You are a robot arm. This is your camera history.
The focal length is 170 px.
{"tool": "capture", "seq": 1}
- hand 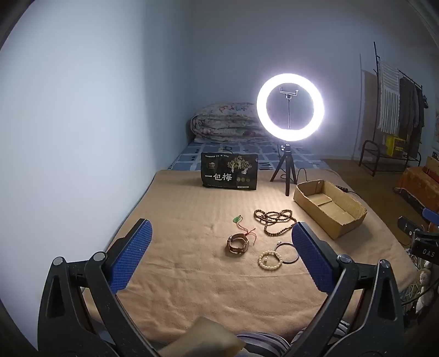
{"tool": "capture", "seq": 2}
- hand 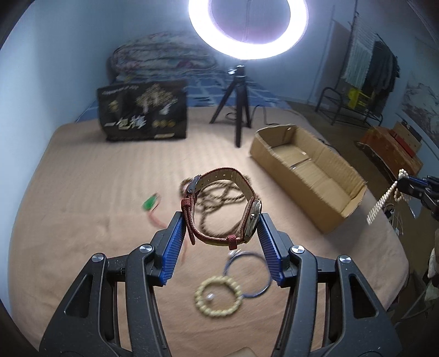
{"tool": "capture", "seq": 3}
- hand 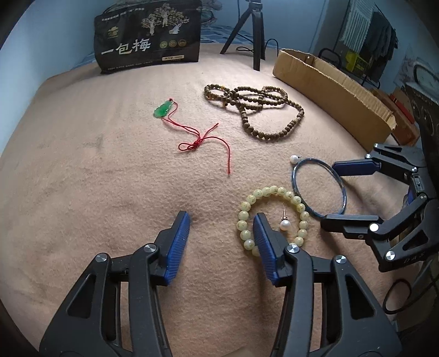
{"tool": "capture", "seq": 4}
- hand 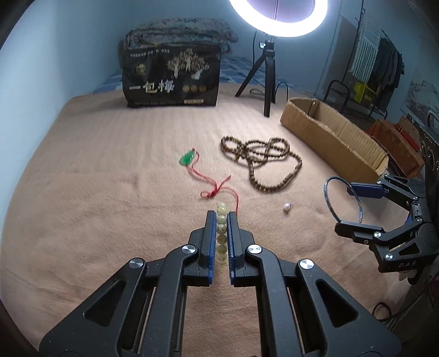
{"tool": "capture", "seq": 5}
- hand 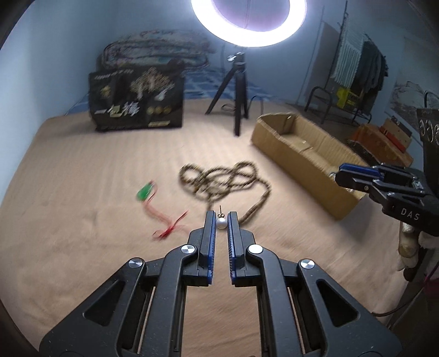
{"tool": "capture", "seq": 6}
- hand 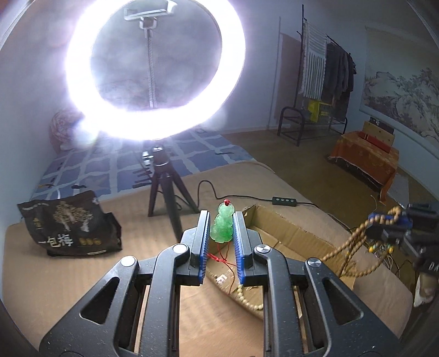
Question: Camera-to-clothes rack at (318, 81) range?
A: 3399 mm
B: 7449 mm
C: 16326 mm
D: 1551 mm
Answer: D

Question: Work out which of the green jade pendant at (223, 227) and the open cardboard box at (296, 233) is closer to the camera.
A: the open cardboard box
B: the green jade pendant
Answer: B

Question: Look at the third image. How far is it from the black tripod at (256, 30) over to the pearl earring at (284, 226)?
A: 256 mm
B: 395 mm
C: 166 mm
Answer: B

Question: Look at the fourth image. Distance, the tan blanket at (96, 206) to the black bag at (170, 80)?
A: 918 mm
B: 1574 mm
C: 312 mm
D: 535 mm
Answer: C

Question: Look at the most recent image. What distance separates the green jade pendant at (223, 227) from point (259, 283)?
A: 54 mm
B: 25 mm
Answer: A

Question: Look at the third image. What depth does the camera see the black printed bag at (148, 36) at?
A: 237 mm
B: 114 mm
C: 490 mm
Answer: A

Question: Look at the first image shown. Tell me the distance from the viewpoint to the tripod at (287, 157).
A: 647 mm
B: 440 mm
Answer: A

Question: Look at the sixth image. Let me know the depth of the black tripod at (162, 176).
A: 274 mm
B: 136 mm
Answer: A

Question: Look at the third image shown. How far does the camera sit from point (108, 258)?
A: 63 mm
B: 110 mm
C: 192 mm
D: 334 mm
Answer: A

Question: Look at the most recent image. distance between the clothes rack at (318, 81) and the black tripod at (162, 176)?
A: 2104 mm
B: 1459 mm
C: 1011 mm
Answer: A

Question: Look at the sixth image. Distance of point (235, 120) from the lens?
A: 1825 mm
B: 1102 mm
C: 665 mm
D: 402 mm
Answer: A

